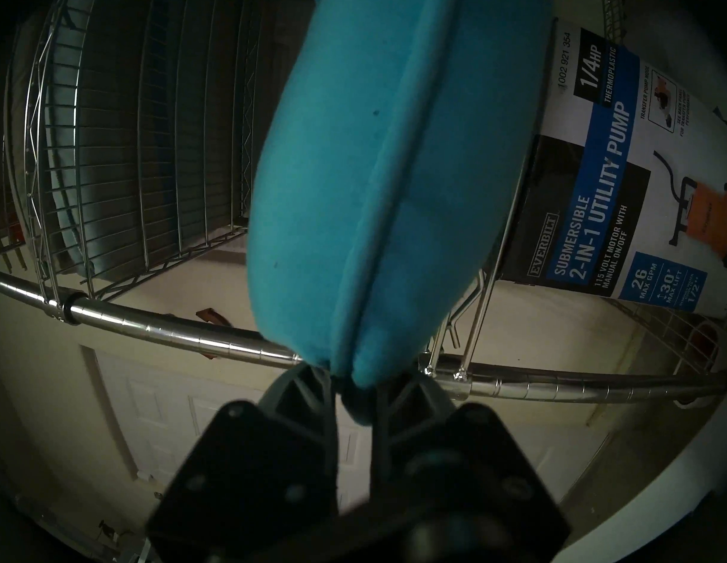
am i right that the teal tufted cushion at (373, 169) is further from camera than the spot at pixel (588, 124)
Yes or no?

no

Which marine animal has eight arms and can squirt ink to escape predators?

An octopus

What distance is the spot at pixel (498, 26) from the camera at? Reply in plain English.

From the lens, the spot at pixel (498, 26) is about 2.4 in away.

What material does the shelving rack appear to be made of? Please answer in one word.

Metal

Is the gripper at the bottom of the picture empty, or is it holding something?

The gripper is holding a soft blue-green item.

How far does the spot at pixel (155, 480) sit from the teal tufted cushion at (373, 169)? Reply in plain English.

The distance separating the teal tufted cushion at (373, 169) and the spot at pixel (155, 480) is roughly 72.6 in.

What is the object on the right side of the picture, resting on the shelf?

A utility pump box

